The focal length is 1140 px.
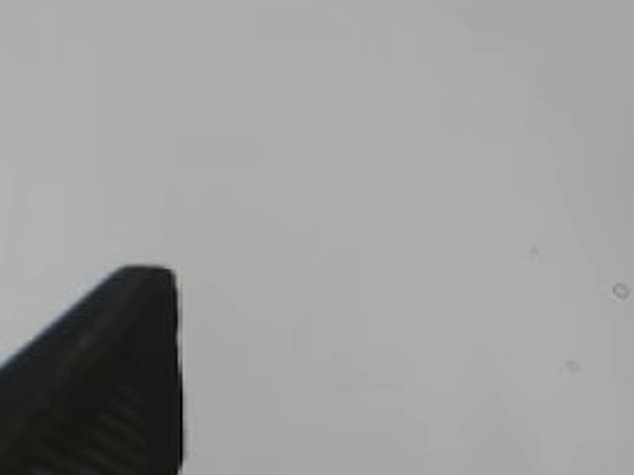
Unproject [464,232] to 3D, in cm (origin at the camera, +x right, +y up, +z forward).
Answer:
(5.3, 0.1, 41.8)

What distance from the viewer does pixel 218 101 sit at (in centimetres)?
43.2

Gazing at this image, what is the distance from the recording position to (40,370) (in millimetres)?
100

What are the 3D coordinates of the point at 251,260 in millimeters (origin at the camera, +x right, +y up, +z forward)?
(-22, -8, 402)

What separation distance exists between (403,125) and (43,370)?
1.134ft

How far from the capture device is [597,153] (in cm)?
44.3

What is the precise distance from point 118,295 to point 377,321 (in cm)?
28.8

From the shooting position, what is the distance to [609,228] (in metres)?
0.427

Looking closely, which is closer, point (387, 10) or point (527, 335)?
point (527, 335)

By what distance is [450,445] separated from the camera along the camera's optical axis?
379mm

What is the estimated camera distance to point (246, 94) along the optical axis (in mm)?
435

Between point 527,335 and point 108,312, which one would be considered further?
point 527,335

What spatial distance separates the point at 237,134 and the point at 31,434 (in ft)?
1.112

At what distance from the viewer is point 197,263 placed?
400mm

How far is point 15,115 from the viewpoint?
1.374 feet

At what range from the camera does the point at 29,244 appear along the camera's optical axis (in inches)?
15.58

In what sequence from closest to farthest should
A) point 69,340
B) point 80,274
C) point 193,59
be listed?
point 69,340 → point 80,274 → point 193,59

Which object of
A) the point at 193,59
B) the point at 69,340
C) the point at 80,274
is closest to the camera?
the point at 69,340

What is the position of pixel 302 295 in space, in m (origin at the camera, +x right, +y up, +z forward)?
(-0.004, -0.020, 0.398)

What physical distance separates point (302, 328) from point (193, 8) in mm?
140

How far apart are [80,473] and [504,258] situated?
0.327 metres

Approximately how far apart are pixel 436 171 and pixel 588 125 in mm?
70
